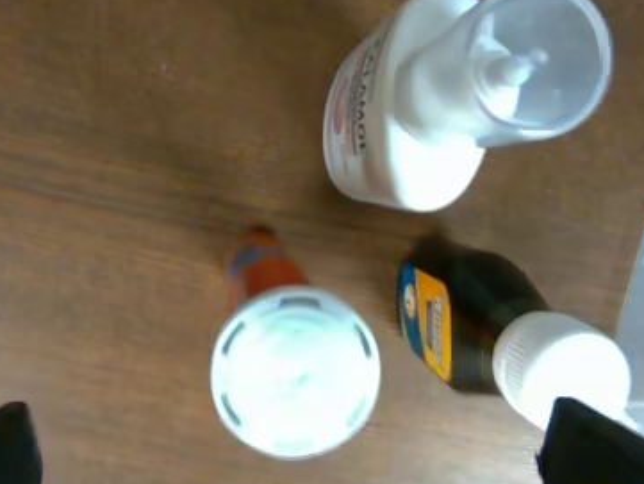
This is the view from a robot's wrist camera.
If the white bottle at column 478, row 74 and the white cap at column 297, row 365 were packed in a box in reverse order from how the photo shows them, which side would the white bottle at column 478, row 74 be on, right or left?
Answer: left
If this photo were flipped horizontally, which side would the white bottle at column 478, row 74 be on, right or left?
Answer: left
